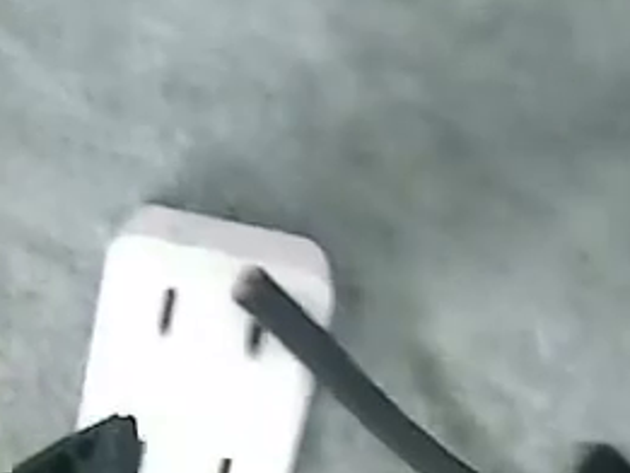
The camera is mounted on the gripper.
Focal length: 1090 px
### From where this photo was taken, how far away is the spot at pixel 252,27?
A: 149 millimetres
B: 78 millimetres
A

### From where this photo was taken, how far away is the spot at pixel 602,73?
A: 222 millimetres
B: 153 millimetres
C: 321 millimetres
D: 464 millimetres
B

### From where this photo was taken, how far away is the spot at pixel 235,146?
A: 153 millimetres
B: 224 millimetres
A

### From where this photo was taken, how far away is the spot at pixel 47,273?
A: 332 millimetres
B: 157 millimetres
B

